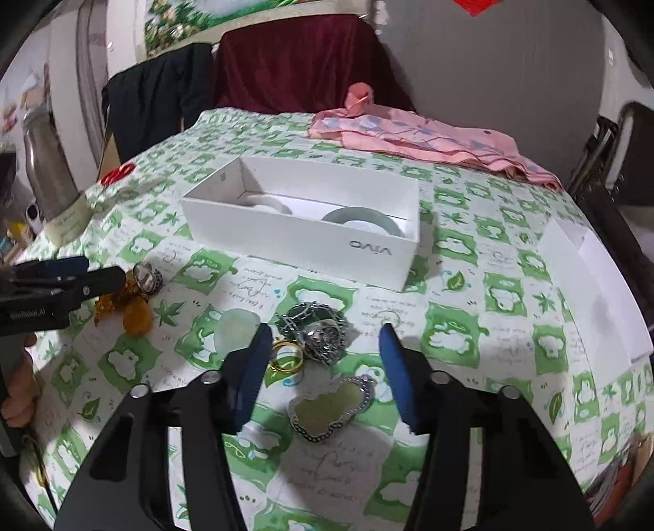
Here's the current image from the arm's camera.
Depth reading at the folded fabric at pixel (429, 139) (cm)?
38.3 cm
Can you tell if the surface at (472, 396) is closer to the camera than the surface at (214, 335)?
yep
Relative to the camera, is the surface at (499, 402) nearer than the box at pixel (303, 229)?
yep
I need to know: is the surface at (488, 177) nearer the camera than the surface at (307, 389) is?
nope
Let me know whether the surface at (410, 241) is farther from the camera than 29 cm.
nope
From the camera's point of view, is the surface at (189, 415) more than 4 cm away?
yep
